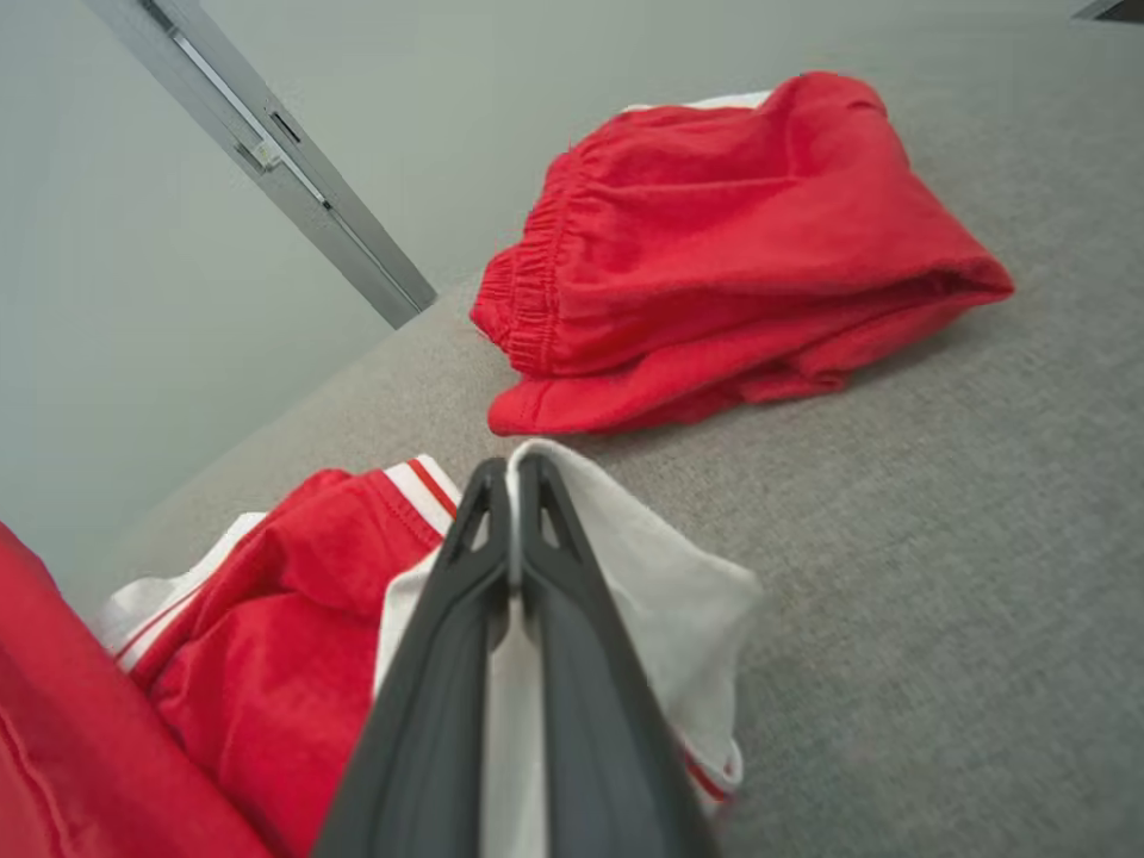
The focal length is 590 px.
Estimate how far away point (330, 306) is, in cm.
63.6
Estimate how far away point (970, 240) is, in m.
0.145
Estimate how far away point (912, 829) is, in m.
0.109
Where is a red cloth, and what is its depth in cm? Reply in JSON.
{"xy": [740, 257], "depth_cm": 16.4}
